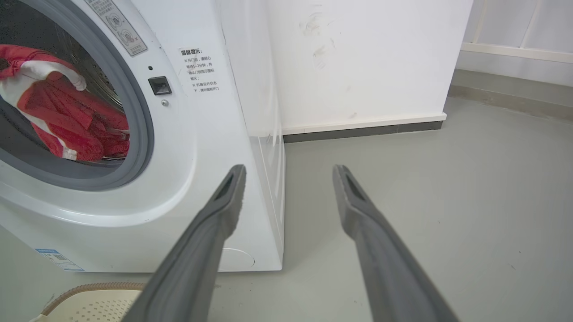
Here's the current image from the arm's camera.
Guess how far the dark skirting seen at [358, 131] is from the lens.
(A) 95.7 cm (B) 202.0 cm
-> (A) 95.7 cm
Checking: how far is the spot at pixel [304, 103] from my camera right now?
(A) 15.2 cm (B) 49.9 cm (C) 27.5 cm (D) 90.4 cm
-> (D) 90.4 cm
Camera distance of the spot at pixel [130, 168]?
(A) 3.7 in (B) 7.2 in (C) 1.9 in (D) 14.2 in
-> (D) 14.2 in
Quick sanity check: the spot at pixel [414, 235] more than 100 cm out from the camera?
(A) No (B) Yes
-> (A) No
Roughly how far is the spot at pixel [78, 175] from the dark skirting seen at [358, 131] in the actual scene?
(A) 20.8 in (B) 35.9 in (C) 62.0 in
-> (B) 35.9 in
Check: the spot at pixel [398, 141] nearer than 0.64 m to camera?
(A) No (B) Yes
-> (A) No
